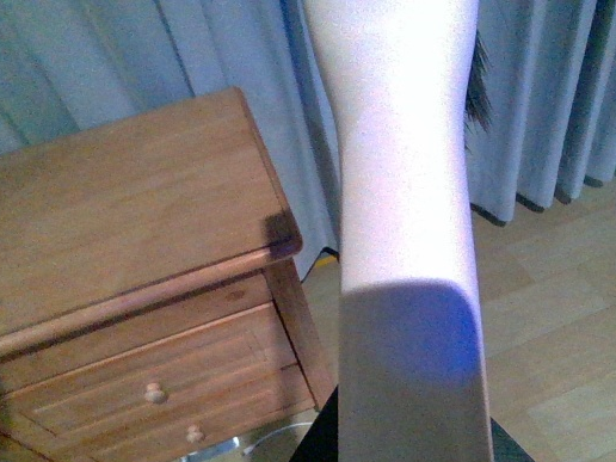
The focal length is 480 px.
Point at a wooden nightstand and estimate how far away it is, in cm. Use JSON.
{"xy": [146, 333], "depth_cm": 55.0}
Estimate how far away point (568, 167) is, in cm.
122.2
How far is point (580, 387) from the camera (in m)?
0.942
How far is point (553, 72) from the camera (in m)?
0.975
